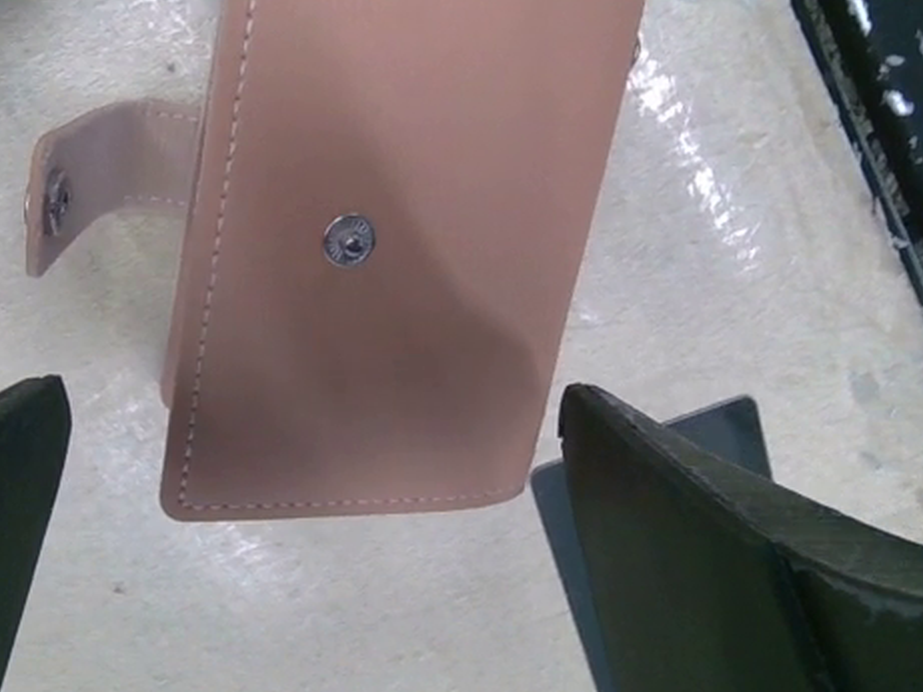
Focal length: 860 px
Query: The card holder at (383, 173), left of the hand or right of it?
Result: right
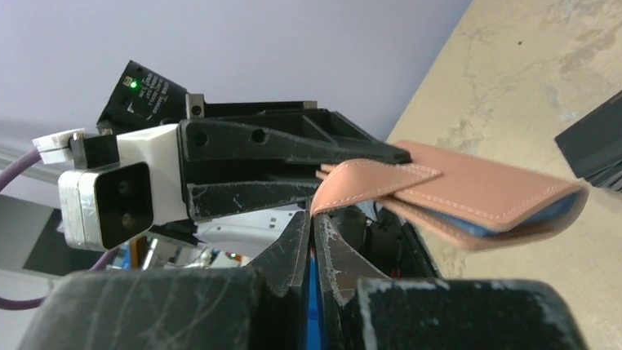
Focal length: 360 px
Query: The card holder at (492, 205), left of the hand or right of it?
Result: right
